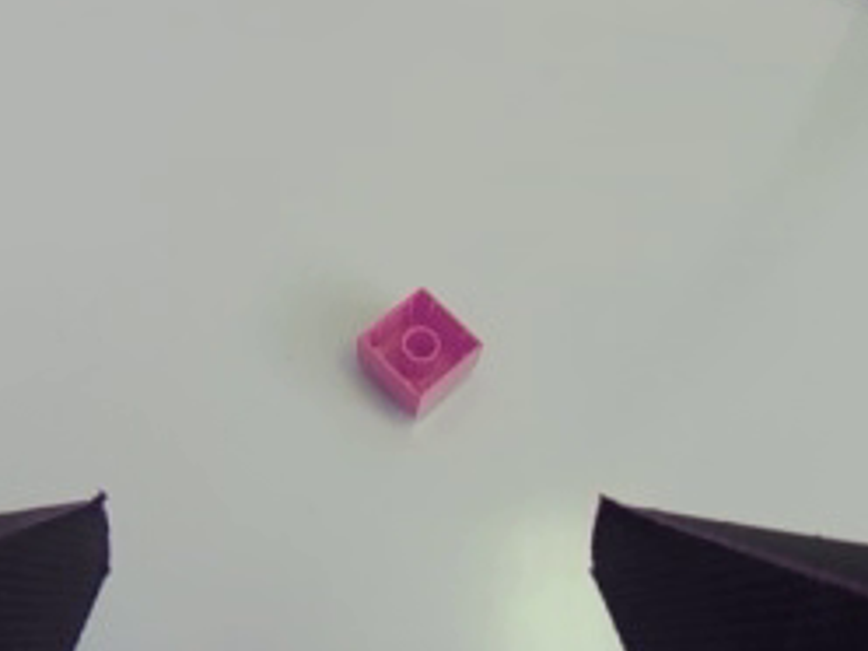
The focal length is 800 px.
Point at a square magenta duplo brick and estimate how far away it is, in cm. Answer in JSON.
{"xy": [418, 344], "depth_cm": 28.4}
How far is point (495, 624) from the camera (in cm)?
25.4
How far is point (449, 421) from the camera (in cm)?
28.8
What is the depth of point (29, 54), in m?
0.37
